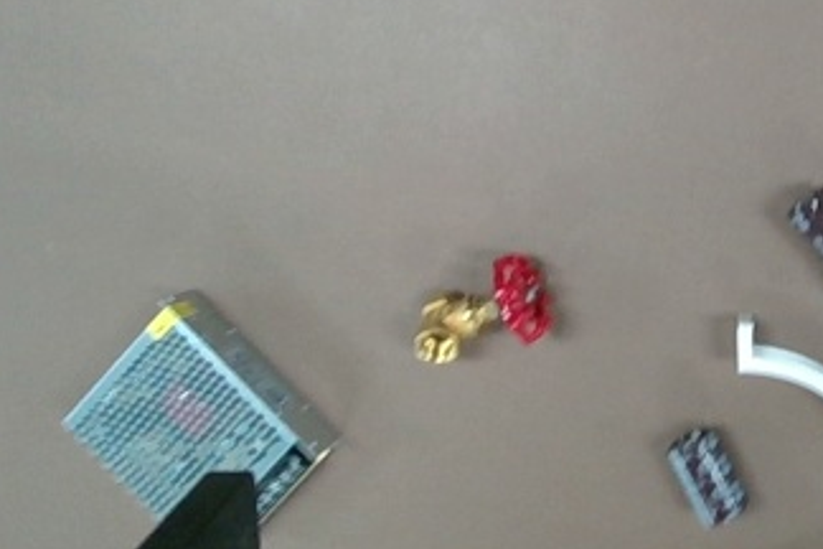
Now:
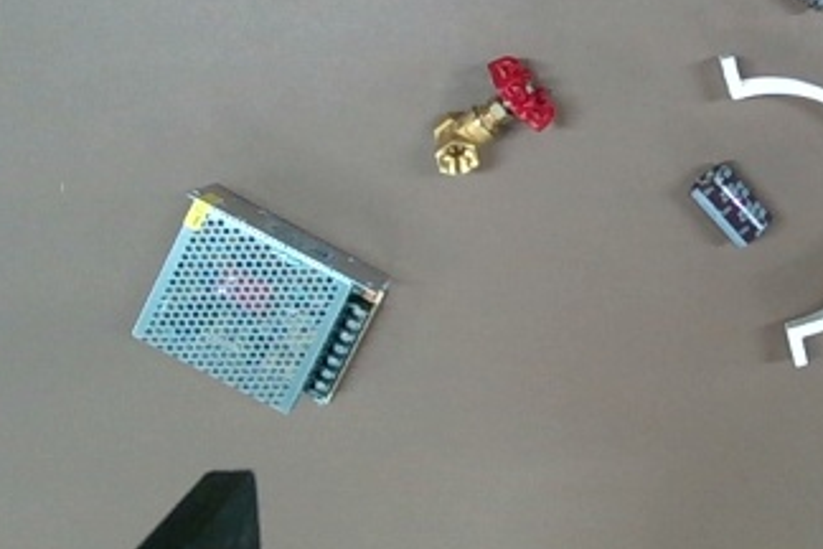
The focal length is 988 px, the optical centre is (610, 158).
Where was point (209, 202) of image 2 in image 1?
[179, 312]
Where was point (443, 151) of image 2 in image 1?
[425, 334]
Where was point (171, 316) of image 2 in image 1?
[107, 416]
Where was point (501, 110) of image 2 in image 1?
[495, 311]
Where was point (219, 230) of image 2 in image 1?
[180, 345]
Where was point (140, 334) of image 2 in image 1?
[71, 425]
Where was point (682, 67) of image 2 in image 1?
[696, 315]
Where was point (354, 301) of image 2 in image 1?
[294, 454]
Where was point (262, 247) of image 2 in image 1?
[217, 376]
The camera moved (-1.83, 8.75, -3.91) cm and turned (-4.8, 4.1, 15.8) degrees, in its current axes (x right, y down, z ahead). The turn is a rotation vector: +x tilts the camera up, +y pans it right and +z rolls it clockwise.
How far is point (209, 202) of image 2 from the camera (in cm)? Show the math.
In image 1: (179, 312)
Lens distortion: small
Corrected for the turn = (179, 312) rotated by (4.8, -4.1, -15.8) degrees = (149, 356)
Disparity in y = 356 - 202 = 154 px
Pixels from centre = 356 - 158 = 198 px
Depth = (focal length * move down - pixels from centre * move ahead) / disparity = (988 * 8.75 - 198 * (-3.91)) / 154 = (8645 - (-774.18)) / 154 = 9419.18 / 154 = 61.2 cm
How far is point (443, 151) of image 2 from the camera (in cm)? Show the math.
In image 1: (425, 334)
Lens distortion: small
Corrected for the turn = (425, 334) rotated by (4.8, -4.1, -15.8) degrees = (399, 306)
Disparity in y = 306 - 151 = 155 px
Pixels from centre = 306 - 158 = 148 px
Depth = (focal length * move down - pixels from centre * move ahead) / disparity = (988 * 8.75 - 148 * (-3.91)) / 155 = (8645 - (-578.68)) / 155 = 9223.68 / 155 = 59.5 cm
